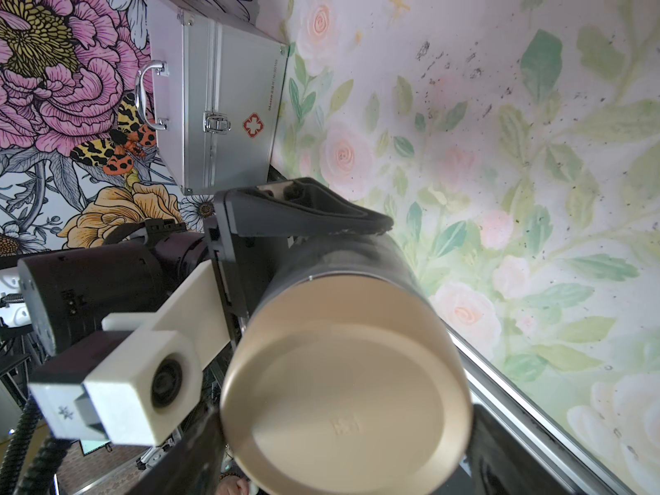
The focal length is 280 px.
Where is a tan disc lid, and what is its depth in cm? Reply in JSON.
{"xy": [346, 401], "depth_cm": 8.4}
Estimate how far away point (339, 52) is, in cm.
38.0
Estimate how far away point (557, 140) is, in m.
0.243
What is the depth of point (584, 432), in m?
0.279
